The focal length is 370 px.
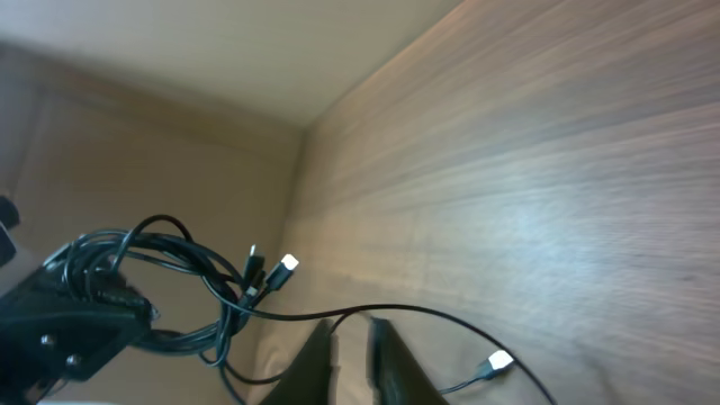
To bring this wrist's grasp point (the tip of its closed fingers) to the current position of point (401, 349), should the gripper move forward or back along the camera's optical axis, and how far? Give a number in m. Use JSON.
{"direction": "back", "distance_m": 0.020}

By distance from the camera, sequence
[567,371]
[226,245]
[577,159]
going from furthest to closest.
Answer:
[226,245], [577,159], [567,371]

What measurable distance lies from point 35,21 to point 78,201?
0.382 m

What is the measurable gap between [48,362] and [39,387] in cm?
2.3

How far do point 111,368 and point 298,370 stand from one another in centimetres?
100.0

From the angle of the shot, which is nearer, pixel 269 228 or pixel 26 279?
pixel 26 279

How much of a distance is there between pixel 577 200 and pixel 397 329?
25.2 centimetres

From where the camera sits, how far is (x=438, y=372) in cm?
35.9

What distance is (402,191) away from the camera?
0.496m

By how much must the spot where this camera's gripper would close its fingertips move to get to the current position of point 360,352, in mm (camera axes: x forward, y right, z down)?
(399, 6, 170)

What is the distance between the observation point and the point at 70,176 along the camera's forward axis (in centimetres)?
84.3

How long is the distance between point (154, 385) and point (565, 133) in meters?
0.985

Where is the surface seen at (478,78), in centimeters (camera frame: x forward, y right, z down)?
(40.7, 13.7, -13.8)

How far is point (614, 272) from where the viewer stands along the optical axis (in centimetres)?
23.8

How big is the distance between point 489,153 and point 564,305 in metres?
0.162

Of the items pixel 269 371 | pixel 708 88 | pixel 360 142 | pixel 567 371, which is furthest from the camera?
pixel 269 371

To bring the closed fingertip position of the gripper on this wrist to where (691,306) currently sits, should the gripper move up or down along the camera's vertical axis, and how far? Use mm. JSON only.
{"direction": "down", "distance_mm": 23}

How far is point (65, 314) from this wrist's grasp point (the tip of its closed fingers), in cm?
20.1

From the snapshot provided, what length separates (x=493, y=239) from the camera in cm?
33.5

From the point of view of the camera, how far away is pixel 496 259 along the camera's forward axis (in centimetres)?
32.7

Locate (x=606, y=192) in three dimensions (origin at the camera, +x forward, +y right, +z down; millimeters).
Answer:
(254, 176, -6)

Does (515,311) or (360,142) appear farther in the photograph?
(360,142)

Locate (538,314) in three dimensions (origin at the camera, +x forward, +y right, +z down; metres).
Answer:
(0.278, 0.140, 0.087)

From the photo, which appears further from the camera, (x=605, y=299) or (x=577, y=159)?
(x=577, y=159)

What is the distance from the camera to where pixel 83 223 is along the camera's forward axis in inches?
33.27

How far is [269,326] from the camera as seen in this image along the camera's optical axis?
905 millimetres

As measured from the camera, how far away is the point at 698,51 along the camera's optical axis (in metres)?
0.225
